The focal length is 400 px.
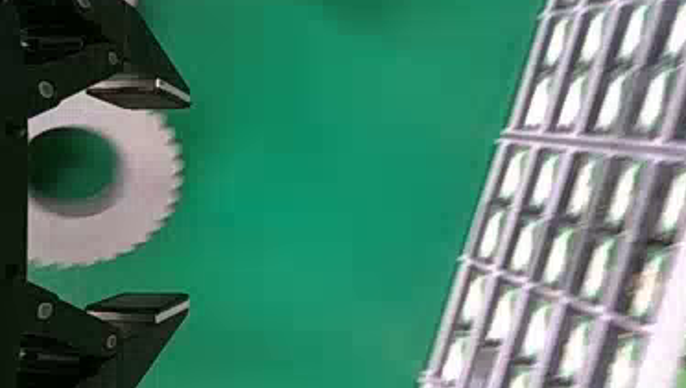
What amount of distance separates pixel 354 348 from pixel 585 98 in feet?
1.257

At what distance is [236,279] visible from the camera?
0.342 m

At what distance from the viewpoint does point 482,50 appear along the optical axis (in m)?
0.462

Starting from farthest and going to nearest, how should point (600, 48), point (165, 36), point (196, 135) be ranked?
point (600, 48)
point (196, 135)
point (165, 36)

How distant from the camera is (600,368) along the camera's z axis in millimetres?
364

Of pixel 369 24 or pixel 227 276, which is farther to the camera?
pixel 369 24

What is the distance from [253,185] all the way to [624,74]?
40.1 cm

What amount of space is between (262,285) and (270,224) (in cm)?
5.6

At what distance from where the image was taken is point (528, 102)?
1.627ft

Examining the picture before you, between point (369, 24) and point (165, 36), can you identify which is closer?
point (165, 36)

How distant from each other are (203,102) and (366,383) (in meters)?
0.359

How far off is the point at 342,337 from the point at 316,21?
1.023 feet

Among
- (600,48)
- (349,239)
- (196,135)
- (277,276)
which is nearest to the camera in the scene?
(196,135)

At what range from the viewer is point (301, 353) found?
15.69 inches

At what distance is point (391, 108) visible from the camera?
40.1 centimetres

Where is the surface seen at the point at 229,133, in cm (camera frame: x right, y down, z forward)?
(-8.7, -4.6, 31.3)

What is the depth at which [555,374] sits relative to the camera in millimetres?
393

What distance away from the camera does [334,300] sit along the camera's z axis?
0.409 m

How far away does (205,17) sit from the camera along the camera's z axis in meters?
0.288

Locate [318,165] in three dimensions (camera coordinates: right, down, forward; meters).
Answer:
(-0.022, -0.026, 0.365)

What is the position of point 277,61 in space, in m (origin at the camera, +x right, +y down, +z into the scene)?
(-0.052, -0.106, 0.323)

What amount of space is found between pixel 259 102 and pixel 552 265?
34.3cm

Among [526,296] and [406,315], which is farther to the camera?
[406,315]
